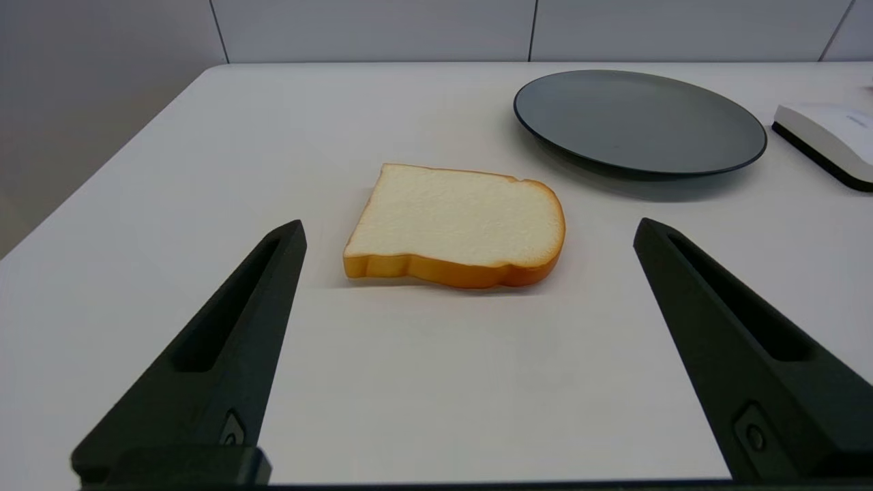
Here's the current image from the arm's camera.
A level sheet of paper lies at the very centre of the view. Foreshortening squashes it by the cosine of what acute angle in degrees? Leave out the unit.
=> 49
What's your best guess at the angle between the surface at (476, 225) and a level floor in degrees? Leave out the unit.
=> 1
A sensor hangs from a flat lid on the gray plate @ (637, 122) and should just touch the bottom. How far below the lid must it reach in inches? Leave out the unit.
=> 0.6
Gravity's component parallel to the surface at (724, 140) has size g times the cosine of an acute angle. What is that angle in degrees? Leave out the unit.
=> 74
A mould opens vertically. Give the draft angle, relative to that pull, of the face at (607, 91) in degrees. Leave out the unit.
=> 77
